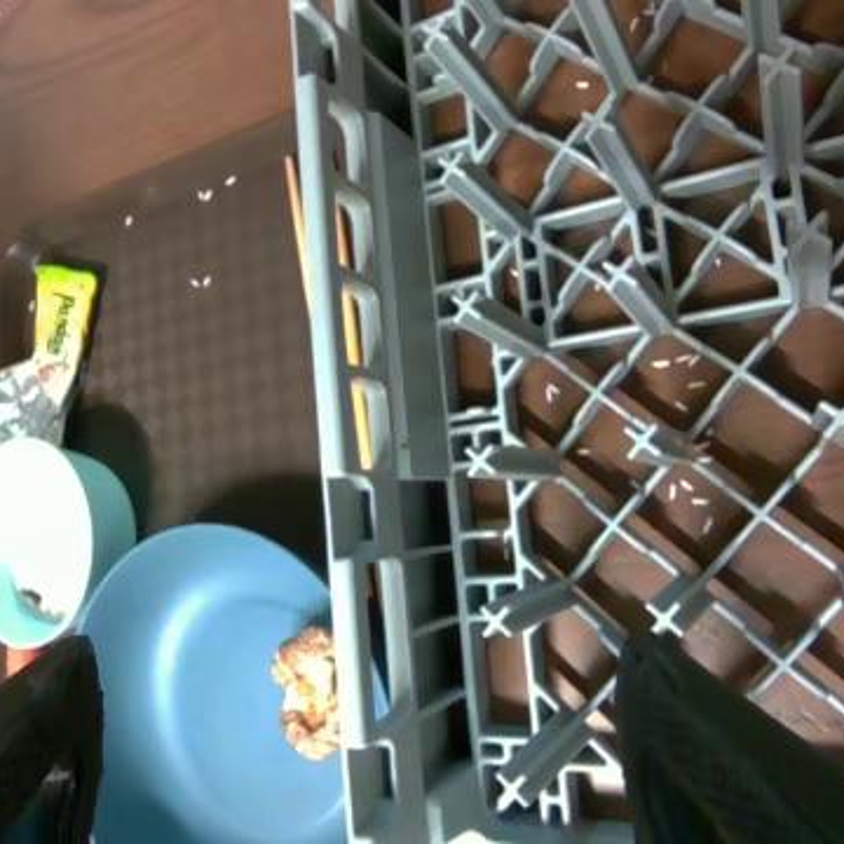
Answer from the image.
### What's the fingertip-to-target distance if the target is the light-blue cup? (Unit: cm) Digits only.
42.3

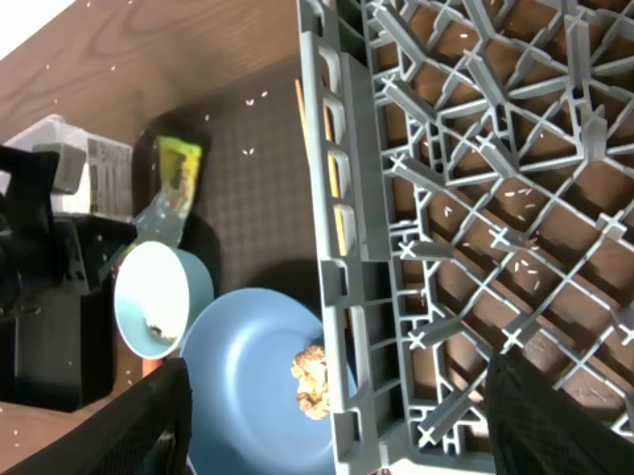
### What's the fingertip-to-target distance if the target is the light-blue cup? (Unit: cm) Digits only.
42.0

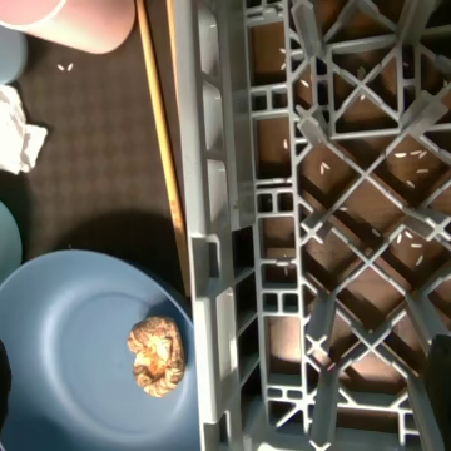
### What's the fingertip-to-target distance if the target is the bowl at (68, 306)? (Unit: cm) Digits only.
26.9

